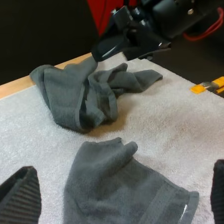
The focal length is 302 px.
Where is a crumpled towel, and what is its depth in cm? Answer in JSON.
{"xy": [82, 95], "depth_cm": 65.1}
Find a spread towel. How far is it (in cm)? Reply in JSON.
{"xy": [117, 189], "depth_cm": 50.7}
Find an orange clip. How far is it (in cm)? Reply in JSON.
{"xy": [209, 86], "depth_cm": 78.7}
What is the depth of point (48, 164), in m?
0.543
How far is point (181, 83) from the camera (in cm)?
78.0
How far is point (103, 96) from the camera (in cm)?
66.4
